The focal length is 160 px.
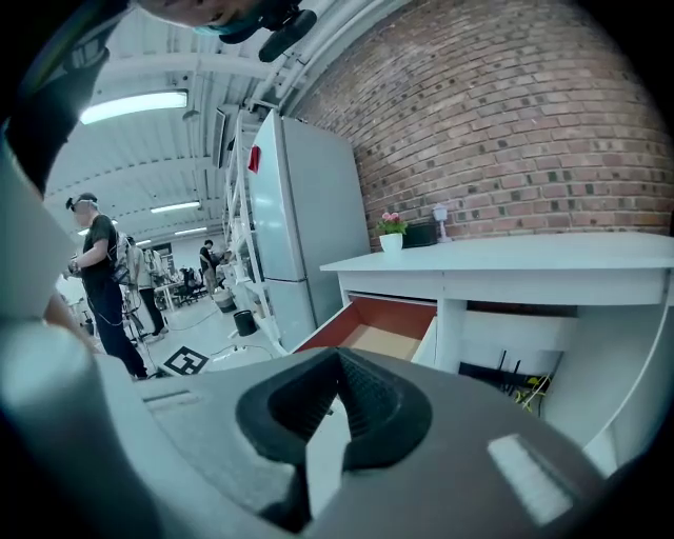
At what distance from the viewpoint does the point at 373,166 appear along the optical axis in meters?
0.907

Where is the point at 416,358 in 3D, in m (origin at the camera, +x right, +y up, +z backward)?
(0.158, -0.166, -0.266)

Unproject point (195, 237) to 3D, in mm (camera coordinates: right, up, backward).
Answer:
(-4628, 1160, -4265)

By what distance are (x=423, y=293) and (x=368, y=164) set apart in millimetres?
969

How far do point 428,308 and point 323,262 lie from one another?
1.727 feet

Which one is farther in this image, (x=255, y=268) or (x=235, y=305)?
(x=235, y=305)

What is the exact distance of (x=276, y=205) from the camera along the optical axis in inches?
26.62

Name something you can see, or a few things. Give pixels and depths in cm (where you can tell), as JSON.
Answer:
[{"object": "square marker", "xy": [186, 361]}, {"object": "brick wall", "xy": [506, 117]}, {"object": "tall grey refrigerator", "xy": [306, 233], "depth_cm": 70.7}]

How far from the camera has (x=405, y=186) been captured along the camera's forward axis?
2.590 feet

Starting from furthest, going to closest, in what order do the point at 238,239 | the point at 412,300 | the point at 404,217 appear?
1. the point at 238,239
2. the point at 404,217
3. the point at 412,300

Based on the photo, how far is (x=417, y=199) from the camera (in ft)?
2.497

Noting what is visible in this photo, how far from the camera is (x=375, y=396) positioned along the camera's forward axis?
6.9cm

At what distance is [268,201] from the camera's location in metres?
0.739

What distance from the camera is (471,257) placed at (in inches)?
10.43

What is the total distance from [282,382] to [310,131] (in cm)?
104.2

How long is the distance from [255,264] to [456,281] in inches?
44.47

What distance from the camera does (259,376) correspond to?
0.068 m

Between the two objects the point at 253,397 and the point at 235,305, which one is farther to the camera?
the point at 235,305
